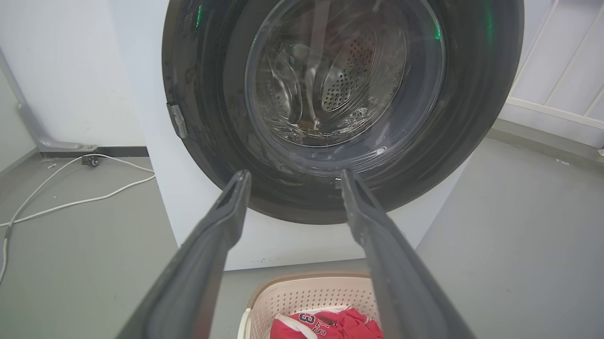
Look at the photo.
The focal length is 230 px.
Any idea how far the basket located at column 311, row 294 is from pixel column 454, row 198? 0.752 metres
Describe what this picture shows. A two-fingered gripper points toward a white front-loading washing machine with a dark round door, with a basket holding red and white fabric on the grey floor below.
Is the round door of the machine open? No, it's closed.
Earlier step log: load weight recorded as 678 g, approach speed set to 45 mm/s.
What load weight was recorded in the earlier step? The recorded load weight was 678 g.
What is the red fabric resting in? In the light-coloured basket.
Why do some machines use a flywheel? A flywheel stores rotational energy and helps keep the machine's speed steady.
